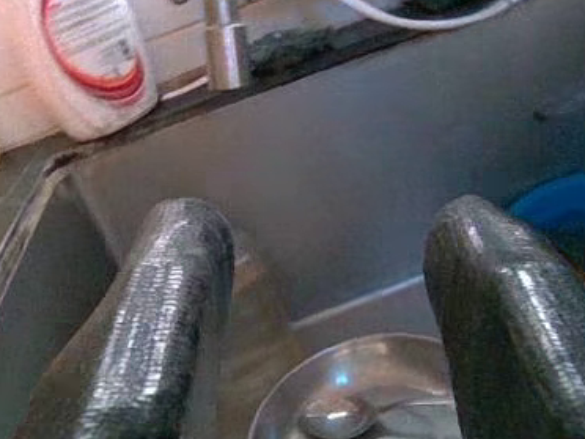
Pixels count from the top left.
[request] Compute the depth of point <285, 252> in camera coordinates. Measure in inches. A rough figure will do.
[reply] 21 in.
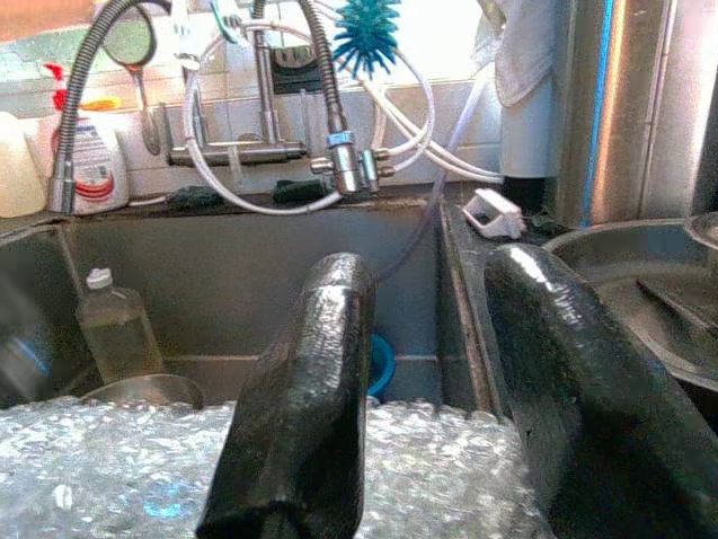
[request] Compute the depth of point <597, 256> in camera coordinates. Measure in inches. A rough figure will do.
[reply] 11 in.
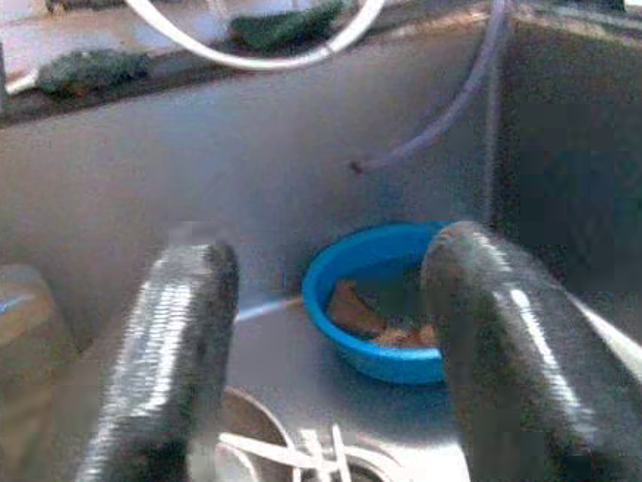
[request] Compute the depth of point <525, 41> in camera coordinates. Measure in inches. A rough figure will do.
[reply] 18 in.
